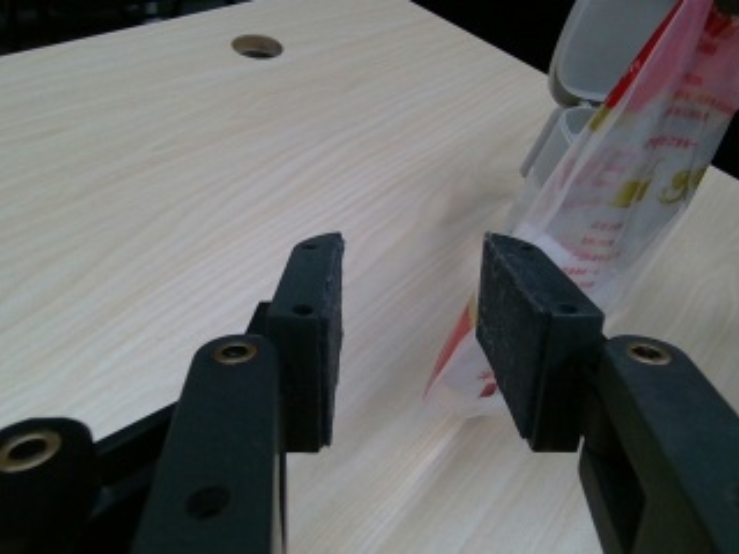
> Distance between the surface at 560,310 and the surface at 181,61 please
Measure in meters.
About 0.467 m, straight-line.
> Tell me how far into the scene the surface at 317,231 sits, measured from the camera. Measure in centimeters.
It's roughly 34.1 cm from the lens.
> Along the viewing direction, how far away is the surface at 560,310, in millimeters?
76 mm, roughly.
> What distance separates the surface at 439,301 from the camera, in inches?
Somewhere near 12.6 in.
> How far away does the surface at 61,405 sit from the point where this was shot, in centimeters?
Estimated at 23.9 cm.
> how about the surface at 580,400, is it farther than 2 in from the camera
yep
